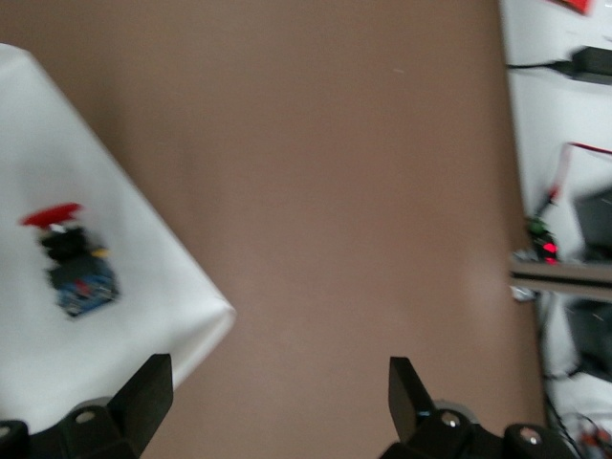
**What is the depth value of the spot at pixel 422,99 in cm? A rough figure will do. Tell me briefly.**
It's roughly 52 cm from the lens.

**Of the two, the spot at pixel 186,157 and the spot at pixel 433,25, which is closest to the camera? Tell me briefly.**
The spot at pixel 186,157 is closer.

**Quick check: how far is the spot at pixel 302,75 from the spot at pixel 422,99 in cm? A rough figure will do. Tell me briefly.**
About 18 cm apart.

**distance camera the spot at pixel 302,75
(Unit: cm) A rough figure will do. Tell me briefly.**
The depth is 47 cm.

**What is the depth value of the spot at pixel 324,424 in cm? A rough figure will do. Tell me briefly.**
Looks like 47 cm.

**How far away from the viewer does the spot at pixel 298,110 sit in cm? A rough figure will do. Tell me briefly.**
Roughly 47 cm from the viewpoint.

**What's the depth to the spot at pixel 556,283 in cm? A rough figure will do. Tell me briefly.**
About 43 cm.

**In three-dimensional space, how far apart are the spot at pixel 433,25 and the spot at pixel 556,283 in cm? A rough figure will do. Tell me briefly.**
Straight line: 39 cm.

